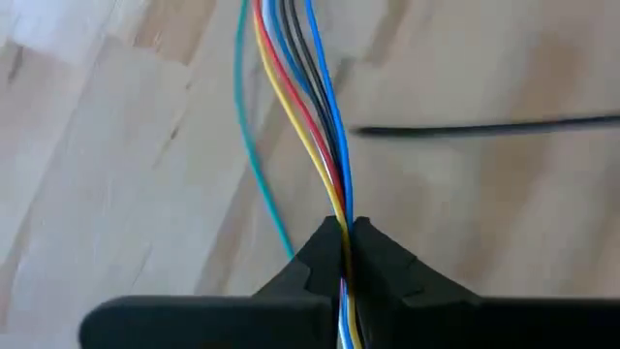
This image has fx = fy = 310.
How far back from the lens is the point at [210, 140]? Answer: The photo places the point at [210, 140] at a depth of 15 centimeters.
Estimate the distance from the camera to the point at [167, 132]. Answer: In camera coordinates, the point at [167, 132] has a depth of 15 centimeters.
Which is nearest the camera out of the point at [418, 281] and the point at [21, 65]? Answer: From the camera's viewpoint, the closer of the point at [418, 281] and the point at [21, 65] is the point at [418, 281].
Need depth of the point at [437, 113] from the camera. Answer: Relative to the camera, the point at [437, 113] sits at a depth of 15 centimeters.
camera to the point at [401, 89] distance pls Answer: As far as I can tell, the point at [401, 89] is 15 centimeters from the camera.
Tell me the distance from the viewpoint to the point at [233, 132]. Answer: The distance from the camera to the point at [233, 132] comes out to 15 centimeters.
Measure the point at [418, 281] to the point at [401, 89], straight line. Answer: Going straight from the point at [418, 281] to the point at [401, 89] covers 11 centimeters.
